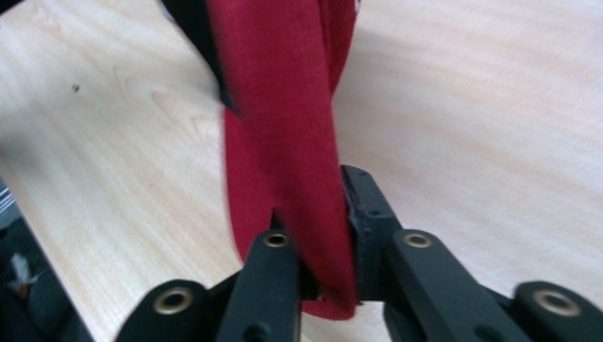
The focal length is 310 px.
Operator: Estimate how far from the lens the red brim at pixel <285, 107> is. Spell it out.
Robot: seven centimetres
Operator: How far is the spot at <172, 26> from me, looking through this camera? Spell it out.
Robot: thirty-one centimetres
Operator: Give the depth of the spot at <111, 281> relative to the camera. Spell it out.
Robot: eighteen centimetres
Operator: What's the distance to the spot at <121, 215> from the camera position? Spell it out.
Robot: twenty centimetres
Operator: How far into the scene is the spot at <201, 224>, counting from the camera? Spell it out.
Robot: eighteen centimetres
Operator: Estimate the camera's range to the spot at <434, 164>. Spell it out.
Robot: seventeen centimetres
